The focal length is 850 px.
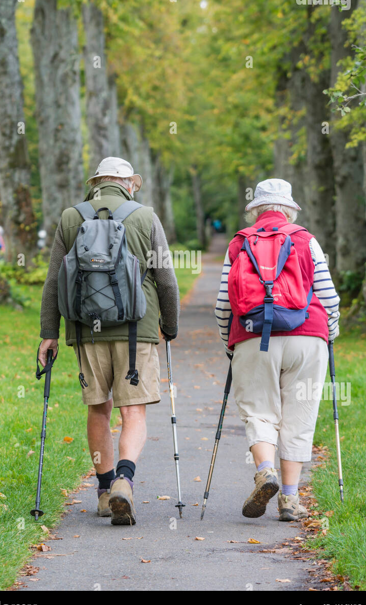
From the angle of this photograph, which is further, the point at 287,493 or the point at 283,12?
the point at 283,12

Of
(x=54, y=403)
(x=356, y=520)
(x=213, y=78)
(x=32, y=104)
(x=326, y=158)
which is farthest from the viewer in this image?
(x=32, y=104)

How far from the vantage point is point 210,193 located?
7802cm

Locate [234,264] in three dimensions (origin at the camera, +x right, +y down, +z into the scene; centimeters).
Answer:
(32, -23, 527)

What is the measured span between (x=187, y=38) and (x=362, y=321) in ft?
98.1

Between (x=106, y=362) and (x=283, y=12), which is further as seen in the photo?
(x=283, y=12)

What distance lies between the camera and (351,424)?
8017 mm

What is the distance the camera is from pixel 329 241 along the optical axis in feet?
66.1

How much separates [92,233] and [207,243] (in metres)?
63.3

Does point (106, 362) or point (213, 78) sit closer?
point (106, 362)

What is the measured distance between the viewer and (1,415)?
7.60 m

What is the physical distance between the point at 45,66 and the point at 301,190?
8977 millimetres

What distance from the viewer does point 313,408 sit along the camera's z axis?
5.36m

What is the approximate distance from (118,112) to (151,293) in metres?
29.7

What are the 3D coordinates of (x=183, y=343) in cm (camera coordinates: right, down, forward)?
(0, 78, 1624)

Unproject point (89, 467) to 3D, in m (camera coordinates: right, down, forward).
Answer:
(-0.74, 1.31, 6.78)

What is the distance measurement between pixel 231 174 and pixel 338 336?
35.2 meters

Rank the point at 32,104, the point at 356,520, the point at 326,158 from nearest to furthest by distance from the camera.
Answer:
1. the point at 356,520
2. the point at 326,158
3. the point at 32,104

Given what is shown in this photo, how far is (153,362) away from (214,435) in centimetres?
298

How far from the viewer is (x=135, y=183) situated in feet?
18.5

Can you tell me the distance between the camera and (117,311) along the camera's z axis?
5073 millimetres

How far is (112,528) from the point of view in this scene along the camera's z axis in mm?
5257

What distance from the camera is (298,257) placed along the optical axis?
17.2 feet
